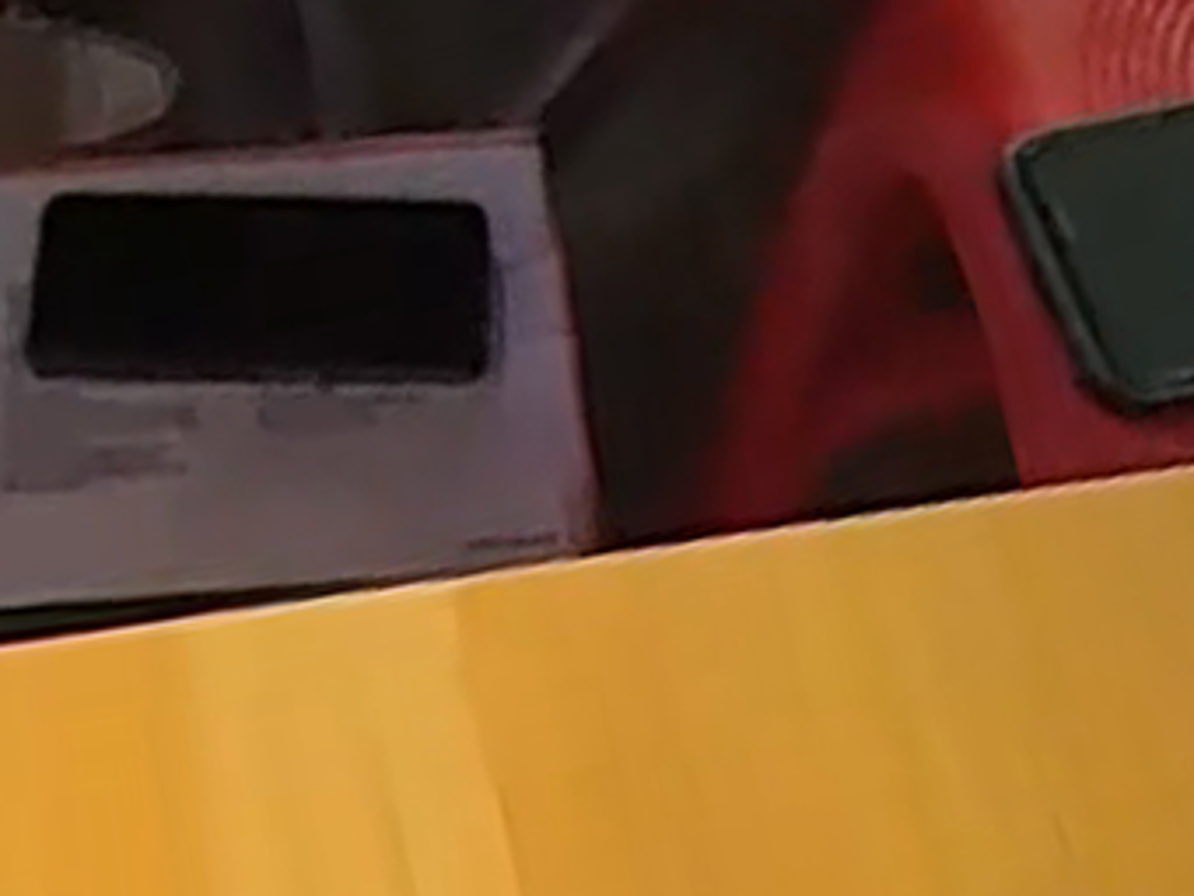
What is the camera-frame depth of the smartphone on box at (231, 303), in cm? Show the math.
Edge pixels: (29, 285), (495, 297)
Real size across the view ~ 17.1 cm
Apparent size = sqrt((495 - 29)**2 + (297 - 285)**2) = 466 px
Focal length ~ 2580 px
Depth = focal length * real size / apparent size = 2580 * 17.1 / 466 = 94.7 cm
